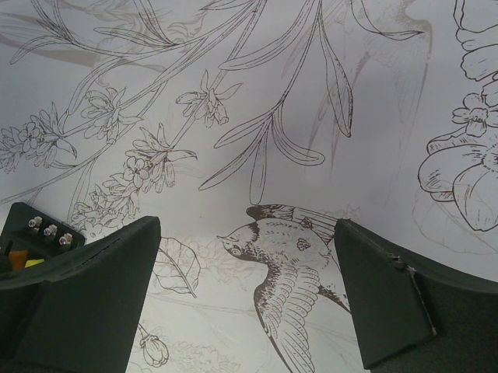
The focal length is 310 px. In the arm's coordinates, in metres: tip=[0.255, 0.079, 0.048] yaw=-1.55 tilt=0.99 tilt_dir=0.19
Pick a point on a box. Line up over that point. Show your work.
Box: pixel (27, 224)
Spot straight below the gripper: (259, 223)
Offset right in the image ~ -0.174 m
Offset up in the image ~ -0.001 m
Image right, in the arm's axes = (cos(yaw), sin(yaw)) = (cos(-1.55), sin(-1.55)) = (0.021, -1.000)
Image up, in the arm's axes = (-sin(yaw), cos(yaw)) = (1.000, 0.021)
Move = offset right * image right + offset up * image up = -0.174 * (0.021, -1.000) + (-0.001) * (1.000, 0.021) = (-0.005, 0.174) m
Target = tip + move = (0.255, 0.079) + (-0.005, 0.174) = (0.250, 0.253) m
Length of the move = sqrt((-0.005)**2 + 0.174**2) = 0.174 m
Lined up before moving (within 0.02 m)? 0.174 >= 0.02, so no
